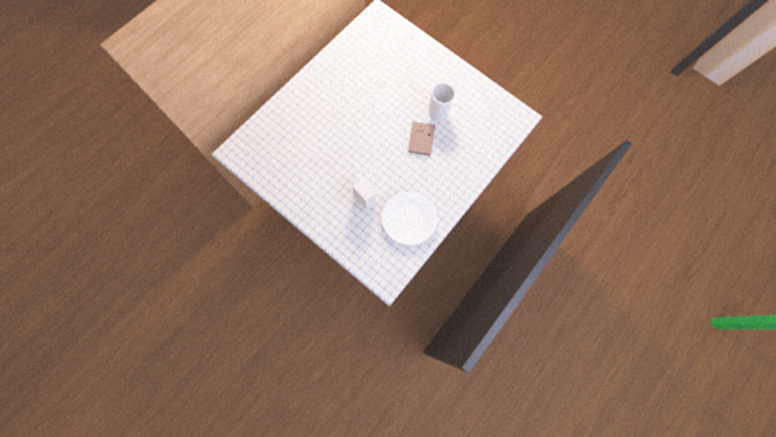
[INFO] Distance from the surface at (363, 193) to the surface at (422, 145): 27.6 centimetres
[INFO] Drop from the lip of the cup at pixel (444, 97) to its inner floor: 10.7 centimetres
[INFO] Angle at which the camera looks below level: 74 deg
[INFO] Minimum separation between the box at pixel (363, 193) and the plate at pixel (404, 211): 3.1 centimetres
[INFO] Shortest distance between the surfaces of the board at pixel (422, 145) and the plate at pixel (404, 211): 13.7 centimetres
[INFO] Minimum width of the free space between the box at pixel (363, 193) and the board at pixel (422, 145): 18.8 centimetres
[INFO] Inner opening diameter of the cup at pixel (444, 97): 6.9 centimetres
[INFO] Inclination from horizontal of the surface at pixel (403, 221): 0 deg
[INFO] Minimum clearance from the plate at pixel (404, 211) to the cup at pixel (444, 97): 26.6 centimetres
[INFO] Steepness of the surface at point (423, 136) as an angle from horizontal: 3 deg
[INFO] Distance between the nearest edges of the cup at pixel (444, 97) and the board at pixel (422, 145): 2.2 centimetres
